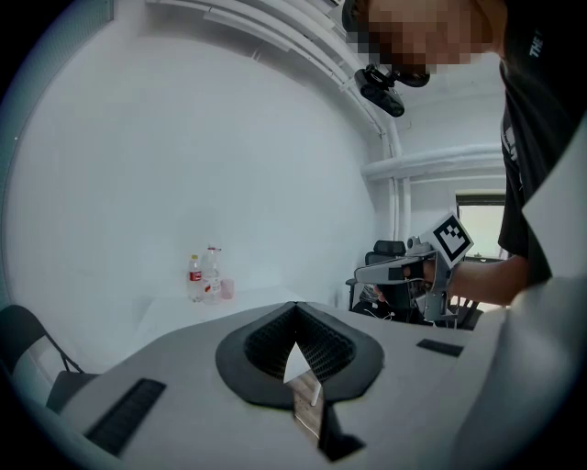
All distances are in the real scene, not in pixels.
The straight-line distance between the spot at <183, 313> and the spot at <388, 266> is 0.77 m.
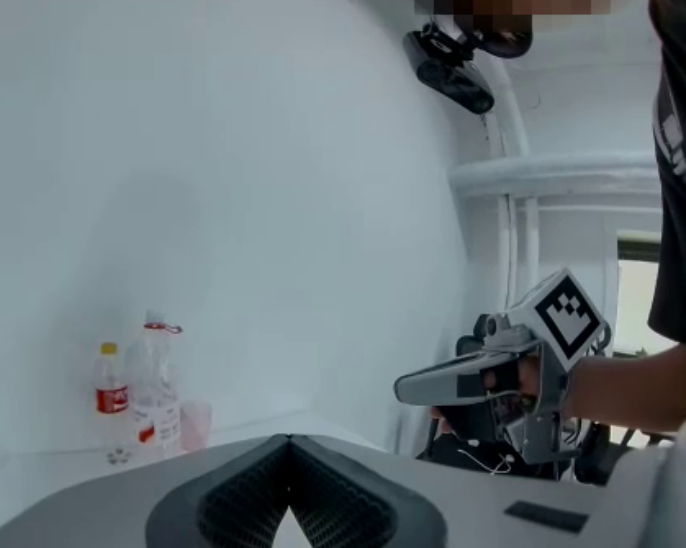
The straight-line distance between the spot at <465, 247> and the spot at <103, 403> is 2.28 m.
